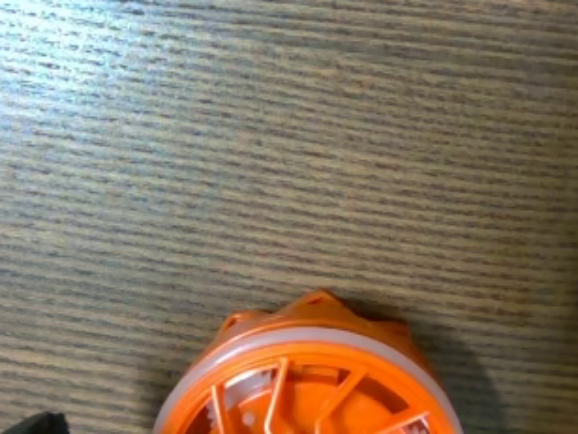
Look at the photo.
Looking through the camera, point (295, 124) is about 4 in away.
Point (10, 207) has a depth from the camera of 5 in.
From the lens, point (573, 36) is about 4 in away.
Relative to the camera, point (220, 232) sits at a depth of 4 in.
The estimated depth of point (297, 318) from the camera is 4 in.
Relative to the camera, point (346, 123) sits at a depth of 4 in.
The distance between the lens and point (410, 70) is 4 in.
